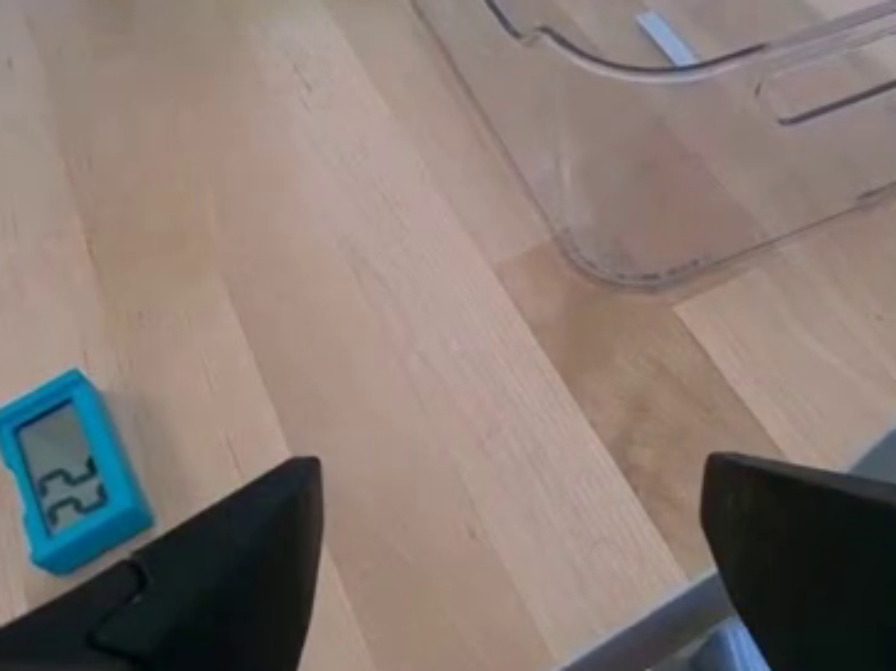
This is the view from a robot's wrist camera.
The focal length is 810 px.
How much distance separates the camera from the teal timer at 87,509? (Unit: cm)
25.7
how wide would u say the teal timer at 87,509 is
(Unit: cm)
3.5
